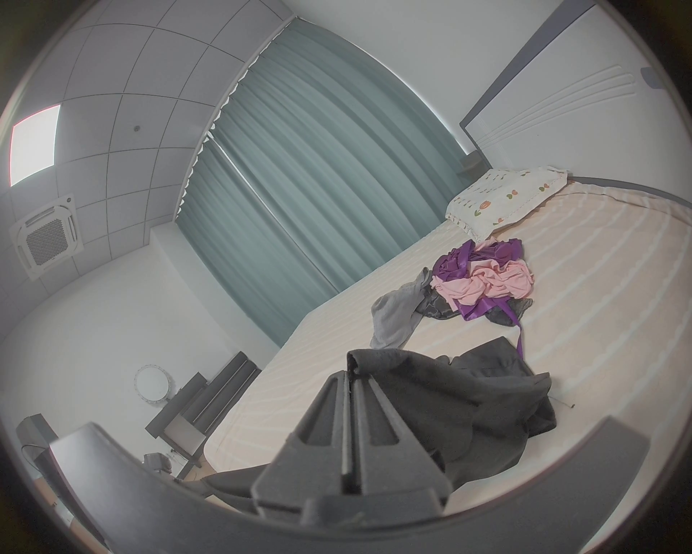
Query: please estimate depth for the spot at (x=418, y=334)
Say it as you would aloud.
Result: forty-nine centimetres
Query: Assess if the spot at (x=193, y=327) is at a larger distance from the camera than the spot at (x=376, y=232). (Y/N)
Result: Y
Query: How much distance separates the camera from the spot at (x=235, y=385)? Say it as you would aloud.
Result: two hundred four centimetres
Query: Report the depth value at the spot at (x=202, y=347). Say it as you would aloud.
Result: two hundred eight centimetres
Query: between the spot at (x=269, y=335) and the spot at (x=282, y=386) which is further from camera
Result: the spot at (x=269, y=335)
